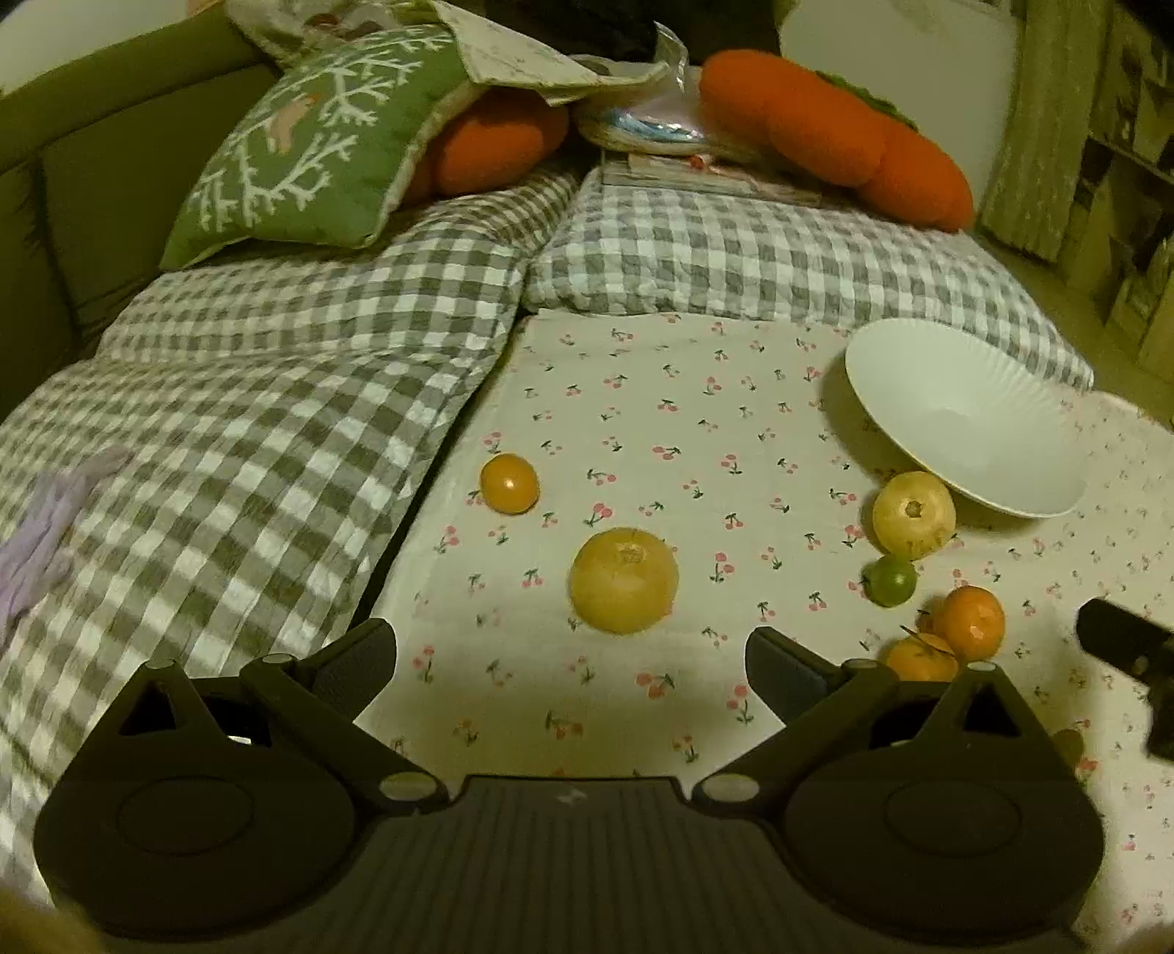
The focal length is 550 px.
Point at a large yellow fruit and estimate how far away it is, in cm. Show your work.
Location: (621, 584)
Endpoints: (572, 565), (674, 595)
Apparent size = √((674 − 572)² + (595 − 565)²) = 106 px
True size ≈ 4.9 cm
Depth = focal length × true size ÷ apparent size = 550 × 4.9 ÷ 106 = 25.4 cm
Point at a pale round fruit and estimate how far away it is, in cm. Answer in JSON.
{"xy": [915, 518], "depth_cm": 25.5}
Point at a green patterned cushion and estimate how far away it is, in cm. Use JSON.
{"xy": [320, 160], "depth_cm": 36.5}
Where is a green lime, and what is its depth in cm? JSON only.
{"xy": [890, 581], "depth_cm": 24.8}
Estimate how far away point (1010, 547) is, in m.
0.269
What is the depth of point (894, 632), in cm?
24.4
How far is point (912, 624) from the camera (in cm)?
24.7
